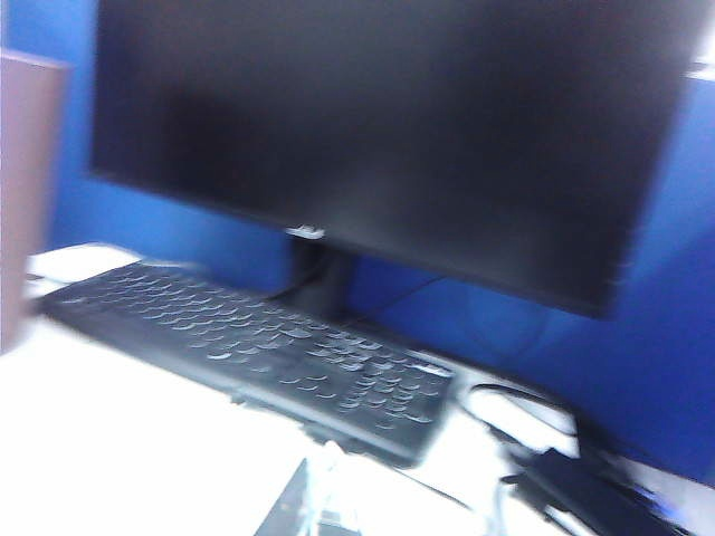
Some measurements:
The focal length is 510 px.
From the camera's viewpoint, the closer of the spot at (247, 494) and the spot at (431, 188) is the spot at (247, 494).
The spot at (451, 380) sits 52.5 cm from the camera.
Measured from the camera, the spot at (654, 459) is 61.6 cm away.
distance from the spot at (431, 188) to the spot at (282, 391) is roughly 23.7 cm
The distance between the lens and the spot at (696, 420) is 59.6 cm.
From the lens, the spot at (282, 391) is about 45.9 cm away.
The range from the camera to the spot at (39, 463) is 34.6 cm.
